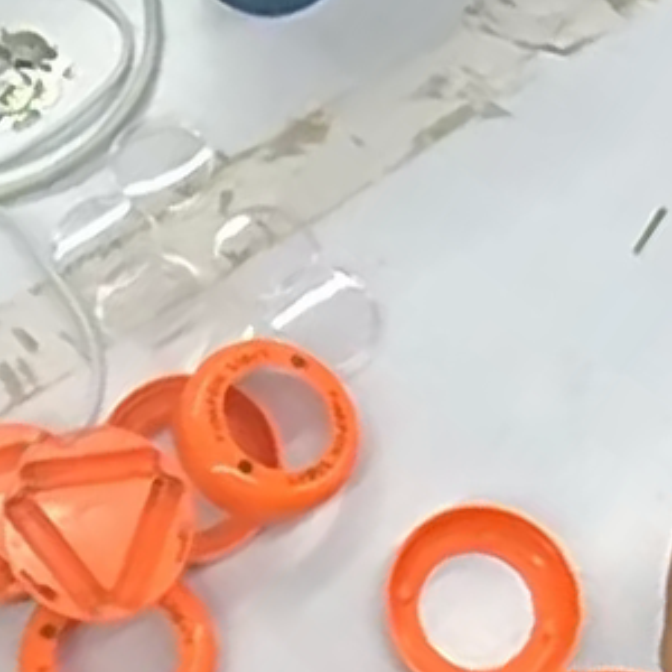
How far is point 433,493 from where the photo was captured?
49.7 cm

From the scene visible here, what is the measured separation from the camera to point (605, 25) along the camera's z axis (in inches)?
22.43

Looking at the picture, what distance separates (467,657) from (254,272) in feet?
0.549

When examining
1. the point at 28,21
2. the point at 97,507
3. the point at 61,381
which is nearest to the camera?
the point at 97,507

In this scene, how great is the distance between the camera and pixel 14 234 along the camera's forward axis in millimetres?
517

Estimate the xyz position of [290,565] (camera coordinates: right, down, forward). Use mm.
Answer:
(-17, 83, 483)

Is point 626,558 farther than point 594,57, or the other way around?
point 594,57

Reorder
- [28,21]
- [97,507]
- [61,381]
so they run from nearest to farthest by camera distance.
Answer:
1. [97,507]
2. [61,381]
3. [28,21]

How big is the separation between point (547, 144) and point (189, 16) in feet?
0.534

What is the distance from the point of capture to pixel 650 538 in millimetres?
496

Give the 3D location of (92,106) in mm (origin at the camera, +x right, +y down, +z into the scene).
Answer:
(-101, -96, 542)

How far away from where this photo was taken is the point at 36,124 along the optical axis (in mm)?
539

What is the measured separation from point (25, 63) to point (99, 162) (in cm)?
5.8

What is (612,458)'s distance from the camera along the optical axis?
0.509 m

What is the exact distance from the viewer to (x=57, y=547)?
44.8 centimetres

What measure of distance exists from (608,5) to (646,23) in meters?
0.018

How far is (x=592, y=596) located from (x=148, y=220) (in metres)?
0.221

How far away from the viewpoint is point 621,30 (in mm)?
570

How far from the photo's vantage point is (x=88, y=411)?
50.3cm

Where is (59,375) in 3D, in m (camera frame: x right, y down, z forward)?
(-0.107, 0.015, 0.504)

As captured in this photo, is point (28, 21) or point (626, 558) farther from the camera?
point (28, 21)

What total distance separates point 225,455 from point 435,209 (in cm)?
14.5
